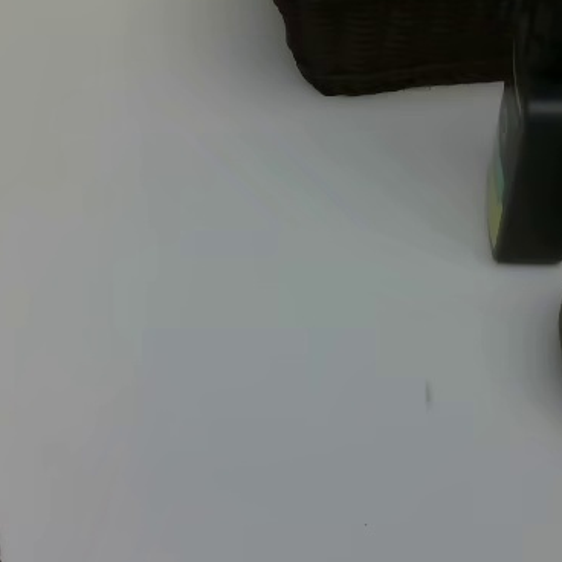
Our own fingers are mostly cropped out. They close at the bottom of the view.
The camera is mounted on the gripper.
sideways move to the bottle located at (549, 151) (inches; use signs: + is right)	4.2
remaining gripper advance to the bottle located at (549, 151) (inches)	10.8
